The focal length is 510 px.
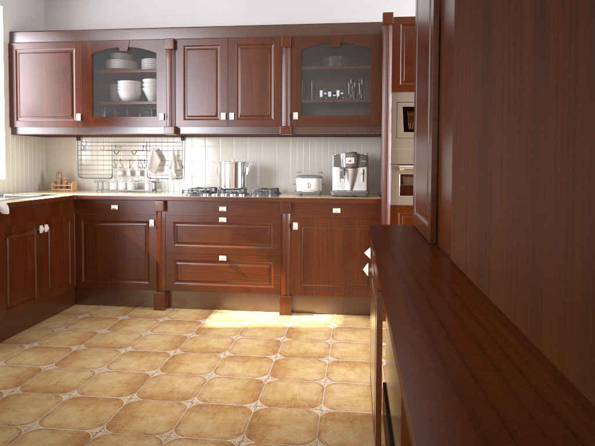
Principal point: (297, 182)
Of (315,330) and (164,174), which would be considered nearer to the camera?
(315,330)

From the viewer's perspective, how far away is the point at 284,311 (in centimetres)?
353

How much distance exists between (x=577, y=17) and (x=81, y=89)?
3.42m

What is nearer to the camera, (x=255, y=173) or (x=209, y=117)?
(x=209, y=117)

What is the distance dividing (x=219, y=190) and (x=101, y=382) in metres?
1.67

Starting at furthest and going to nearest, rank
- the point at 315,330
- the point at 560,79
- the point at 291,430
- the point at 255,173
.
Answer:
the point at 255,173 → the point at 315,330 → the point at 291,430 → the point at 560,79

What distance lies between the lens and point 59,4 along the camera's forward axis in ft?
14.1

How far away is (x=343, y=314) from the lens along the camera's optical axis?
3.56 m

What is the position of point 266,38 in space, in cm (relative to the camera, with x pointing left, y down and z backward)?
(22, -102, -364)

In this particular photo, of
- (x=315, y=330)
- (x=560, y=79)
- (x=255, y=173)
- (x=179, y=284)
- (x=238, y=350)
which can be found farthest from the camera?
(x=255, y=173)

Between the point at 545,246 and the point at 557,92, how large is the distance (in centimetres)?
40

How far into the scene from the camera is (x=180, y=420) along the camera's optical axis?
6.85ft

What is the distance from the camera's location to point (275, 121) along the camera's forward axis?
12.0ft

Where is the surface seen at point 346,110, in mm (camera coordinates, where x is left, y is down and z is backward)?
(-340, -504, -3601)

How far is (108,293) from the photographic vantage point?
3.74 m

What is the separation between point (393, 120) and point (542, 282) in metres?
2.21

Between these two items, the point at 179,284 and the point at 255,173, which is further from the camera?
the point at 255,173

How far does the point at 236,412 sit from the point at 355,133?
207 centimetres

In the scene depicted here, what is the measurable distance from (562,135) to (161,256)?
2.91 meters

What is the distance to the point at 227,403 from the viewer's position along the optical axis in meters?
2.24

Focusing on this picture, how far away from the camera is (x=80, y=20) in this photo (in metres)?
4.28

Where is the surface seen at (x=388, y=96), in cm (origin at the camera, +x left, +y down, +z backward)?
(-60, -56, -337)

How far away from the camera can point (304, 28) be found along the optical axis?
3626 millimetres
